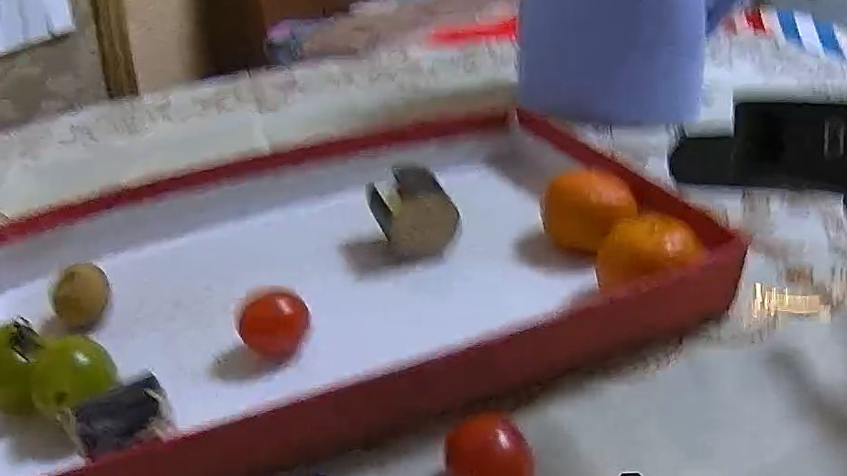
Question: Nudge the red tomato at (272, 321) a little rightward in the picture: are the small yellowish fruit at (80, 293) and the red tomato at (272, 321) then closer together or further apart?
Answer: further apart

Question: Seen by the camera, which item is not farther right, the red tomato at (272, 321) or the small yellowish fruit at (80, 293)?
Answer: the small yellowish fruit

